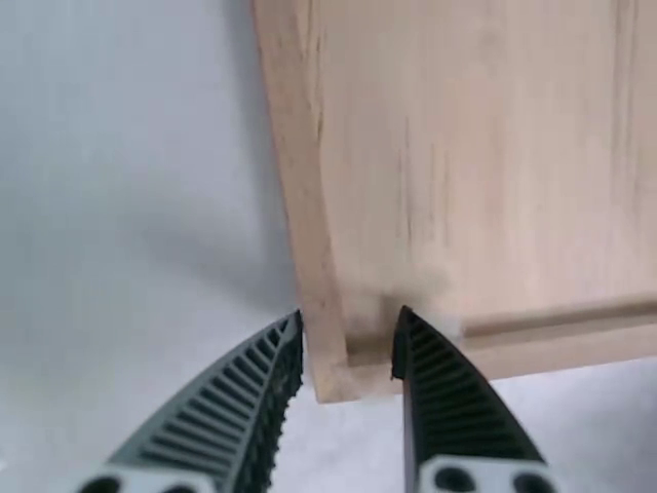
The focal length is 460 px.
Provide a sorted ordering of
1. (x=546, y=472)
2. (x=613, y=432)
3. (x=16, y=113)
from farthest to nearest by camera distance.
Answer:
(x=613, y=432) > (x=16, y=113) > (x=546, y=472)

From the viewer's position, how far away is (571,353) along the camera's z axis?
5.20 inches

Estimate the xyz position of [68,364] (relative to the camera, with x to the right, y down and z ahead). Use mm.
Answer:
(-71, 31, 127)

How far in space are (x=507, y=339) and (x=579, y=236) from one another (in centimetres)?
3.5

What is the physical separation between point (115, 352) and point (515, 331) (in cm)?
11.2

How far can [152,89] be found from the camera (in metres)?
0.11

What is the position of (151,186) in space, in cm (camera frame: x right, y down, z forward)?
(-4.5, -1.6, 11.9)

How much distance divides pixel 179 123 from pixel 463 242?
8.1cm

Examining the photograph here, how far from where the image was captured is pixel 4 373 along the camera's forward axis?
0.13 meters

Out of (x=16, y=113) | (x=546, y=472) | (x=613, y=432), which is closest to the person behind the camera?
(x=546, y=472)

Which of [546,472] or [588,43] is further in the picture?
[588,43]

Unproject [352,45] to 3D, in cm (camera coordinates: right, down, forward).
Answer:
(0.6, -5.0, 11.5)

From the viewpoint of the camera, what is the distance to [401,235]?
0.414 ft

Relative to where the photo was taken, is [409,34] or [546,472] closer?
[546,472]

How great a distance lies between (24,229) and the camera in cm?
11.9

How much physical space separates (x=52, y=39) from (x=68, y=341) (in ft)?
0.25

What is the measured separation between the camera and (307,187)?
0.377ft

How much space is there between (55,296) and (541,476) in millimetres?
119

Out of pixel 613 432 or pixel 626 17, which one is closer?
pixel 626 17

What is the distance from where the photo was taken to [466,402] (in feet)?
0.30

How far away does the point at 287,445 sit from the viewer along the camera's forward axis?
0.14 metres

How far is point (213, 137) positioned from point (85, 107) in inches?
1.23

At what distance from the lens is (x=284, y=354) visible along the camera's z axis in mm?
108
